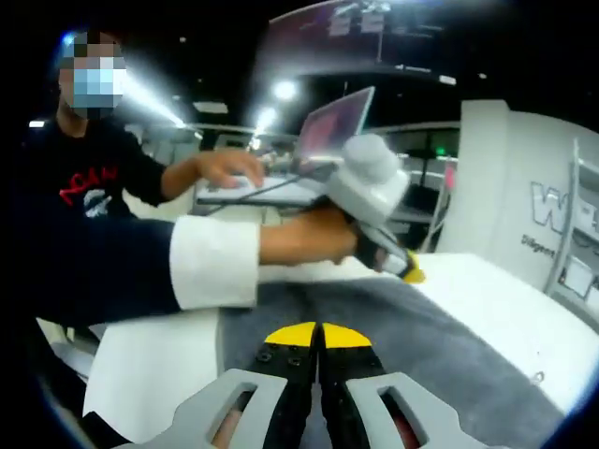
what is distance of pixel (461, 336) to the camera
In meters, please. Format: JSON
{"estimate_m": 0.161}
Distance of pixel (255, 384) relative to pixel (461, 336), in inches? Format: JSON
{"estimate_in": 9.4}
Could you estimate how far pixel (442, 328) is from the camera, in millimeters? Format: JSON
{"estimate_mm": 175}
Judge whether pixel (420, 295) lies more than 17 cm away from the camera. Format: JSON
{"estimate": true}
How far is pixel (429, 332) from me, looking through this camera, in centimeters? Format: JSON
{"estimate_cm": 16.9}
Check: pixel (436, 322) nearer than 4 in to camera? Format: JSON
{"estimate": false}
